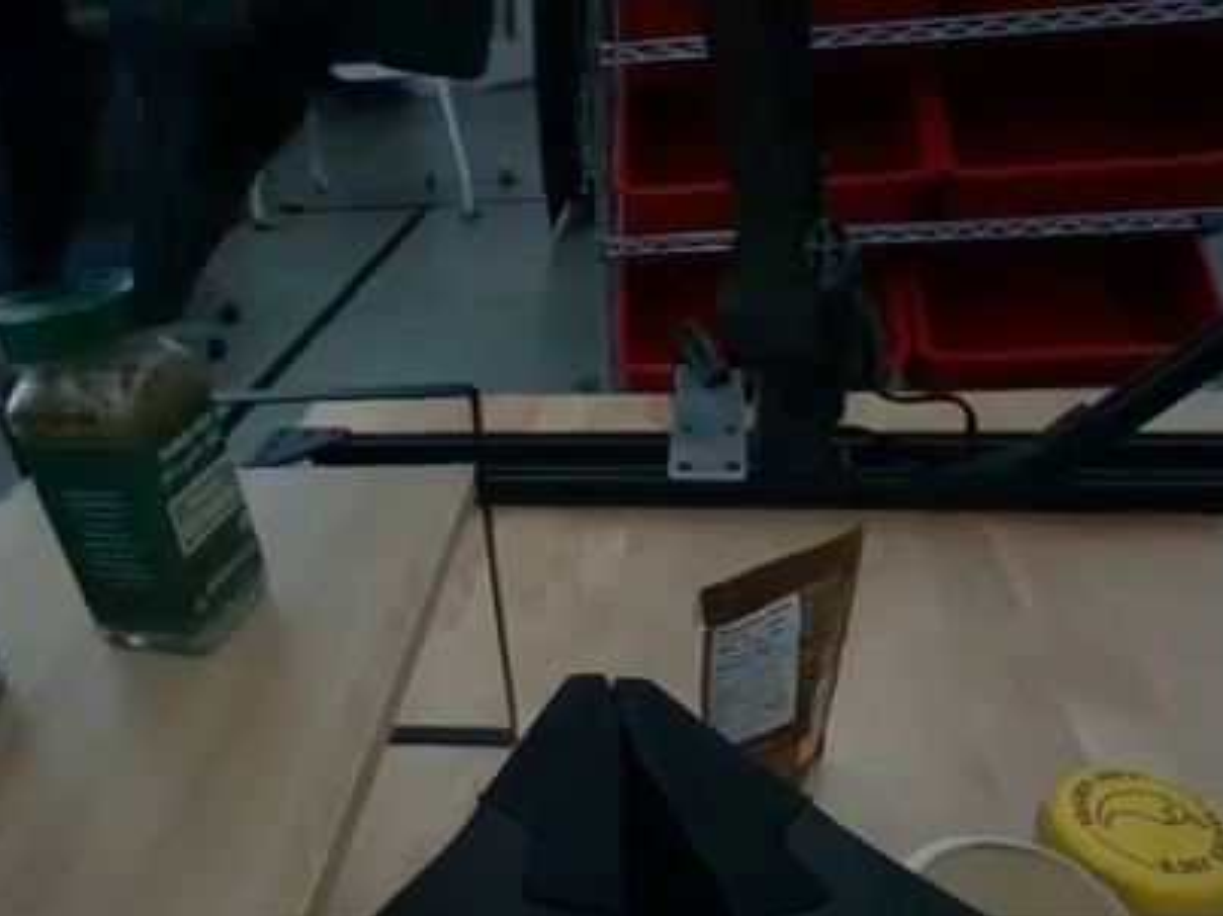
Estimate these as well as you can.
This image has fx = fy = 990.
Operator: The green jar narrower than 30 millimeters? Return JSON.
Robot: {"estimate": false}
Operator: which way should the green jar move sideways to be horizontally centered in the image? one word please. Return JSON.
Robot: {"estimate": "right"}
